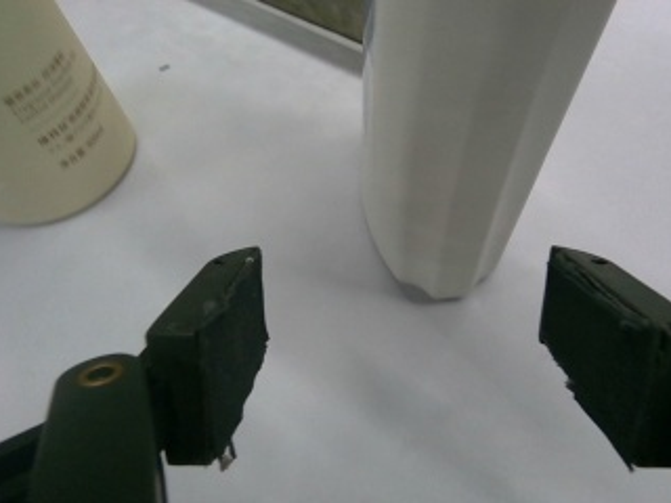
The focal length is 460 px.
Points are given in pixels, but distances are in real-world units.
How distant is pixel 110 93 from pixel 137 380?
7.34 inches

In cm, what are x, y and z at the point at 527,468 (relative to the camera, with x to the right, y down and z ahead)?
(6.3, 7.2, 14.5)

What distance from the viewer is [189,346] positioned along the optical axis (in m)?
0.069

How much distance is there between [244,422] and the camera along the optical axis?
161 mm

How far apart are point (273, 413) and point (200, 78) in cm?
18.6

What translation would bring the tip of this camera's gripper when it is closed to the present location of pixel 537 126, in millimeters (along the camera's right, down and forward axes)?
(35, -40, 0)

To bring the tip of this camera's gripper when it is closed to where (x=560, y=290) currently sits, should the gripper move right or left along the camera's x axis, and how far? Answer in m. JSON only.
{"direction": "right", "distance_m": 0.030}

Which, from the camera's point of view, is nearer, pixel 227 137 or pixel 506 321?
pixel 506 321

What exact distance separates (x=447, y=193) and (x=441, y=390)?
0.240 ft

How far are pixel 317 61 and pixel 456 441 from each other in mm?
205

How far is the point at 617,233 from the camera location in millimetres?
186

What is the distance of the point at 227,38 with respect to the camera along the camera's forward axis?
0.270m

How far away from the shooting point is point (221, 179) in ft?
0.711

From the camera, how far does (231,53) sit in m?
0.263

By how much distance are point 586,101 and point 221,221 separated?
0.627 feet

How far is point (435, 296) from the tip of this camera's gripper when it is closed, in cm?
6.8

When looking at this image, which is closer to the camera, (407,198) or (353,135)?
(407,198)

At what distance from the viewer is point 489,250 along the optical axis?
0.157 meters

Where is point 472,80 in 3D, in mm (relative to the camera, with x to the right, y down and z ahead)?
(31, -38, 99)

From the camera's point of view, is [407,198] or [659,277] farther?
[659,277]

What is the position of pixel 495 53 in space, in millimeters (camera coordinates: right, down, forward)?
(33, -41, 92)

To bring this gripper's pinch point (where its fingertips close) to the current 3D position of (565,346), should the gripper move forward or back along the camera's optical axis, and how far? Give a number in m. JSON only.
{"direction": "back", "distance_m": 0.022}

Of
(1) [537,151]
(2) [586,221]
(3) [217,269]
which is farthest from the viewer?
(2) [586,221]

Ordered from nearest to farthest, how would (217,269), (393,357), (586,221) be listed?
1. (217,269)
2. (393,357)
3. (586,221)

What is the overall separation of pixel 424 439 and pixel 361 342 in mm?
41

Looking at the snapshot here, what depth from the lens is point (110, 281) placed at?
0.193 meters

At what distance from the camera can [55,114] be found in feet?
0.584
